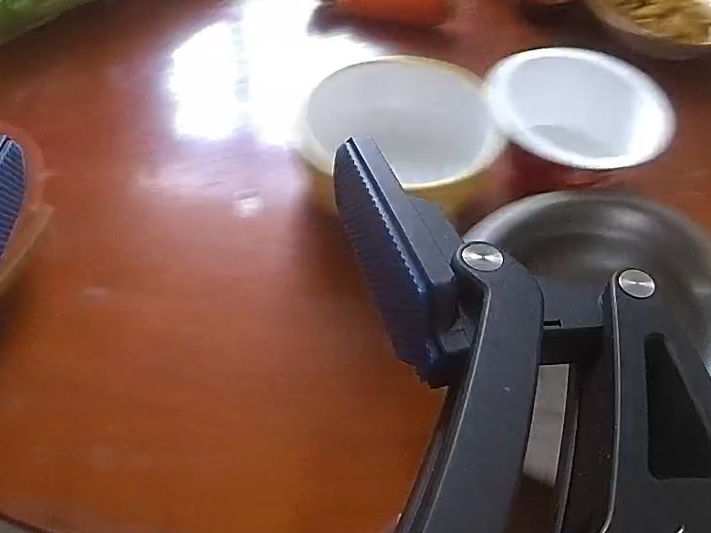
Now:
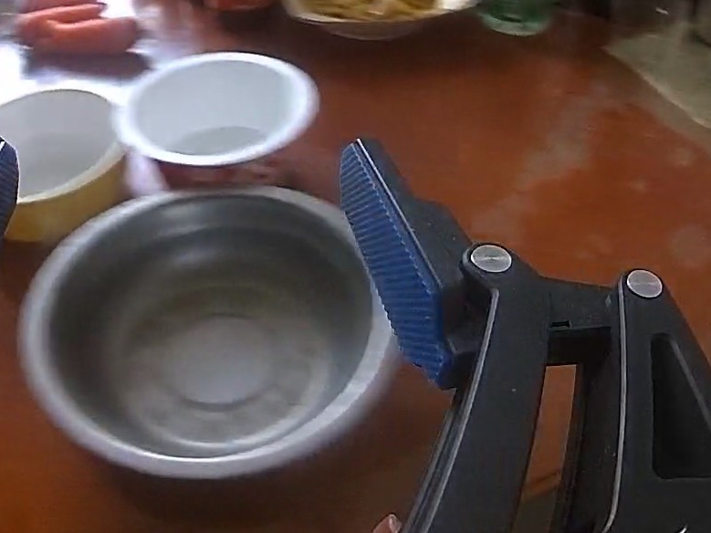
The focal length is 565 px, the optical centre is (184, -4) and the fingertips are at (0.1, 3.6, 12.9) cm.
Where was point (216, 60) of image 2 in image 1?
[563, 56]
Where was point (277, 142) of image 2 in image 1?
[645, 154]
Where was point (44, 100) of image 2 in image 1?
[384, 71]
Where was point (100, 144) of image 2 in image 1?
[474, 130]
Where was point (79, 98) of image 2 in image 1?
[425, 74]
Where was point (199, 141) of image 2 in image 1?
[559, 140]
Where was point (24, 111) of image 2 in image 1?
[360, 80]
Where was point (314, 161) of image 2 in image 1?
[650, 177]
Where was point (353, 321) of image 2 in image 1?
[700, 338]
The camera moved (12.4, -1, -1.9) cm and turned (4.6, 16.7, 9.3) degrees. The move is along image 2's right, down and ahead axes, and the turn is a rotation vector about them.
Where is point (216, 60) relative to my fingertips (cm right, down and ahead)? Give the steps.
In image 1: (563, 56)
Lens distortion: too large to triangulate
Depth ≈ 35.3 cm
Right of the camera = (x - centre x) · depth / focal length = (216 - 184) · 35.3 / 565 = 2.0 cm
Down from the camera = (y - centre y) · depth / focal length = (60 - (-4)) · 35.3 / 565 = 4.0 cm
From the fingertips = (right, down, depth) - fingertips = (2.0, 4.0, 35.3) - (0.1, 3.6, 12.9) = (1.9, 0.4, 22.4) cm
Would closing now pinch that exact spot? no
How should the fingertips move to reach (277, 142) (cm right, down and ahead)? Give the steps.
In image 1: (645, 154)
Lens distortion: too large to triangulate
Depth ≈ 26.8 cm
Right of the camera ≈ 4.5 cm
Down from the camera ≈ 7.1 cm
From the fingertips = (right, down, depth) - fingertips = (4.5, 7.1, 26.8) - (0.1, 3.6, 12.9) = (4.4, 3.5, 13.9) cm
Would closing now pinch that exact spot? no
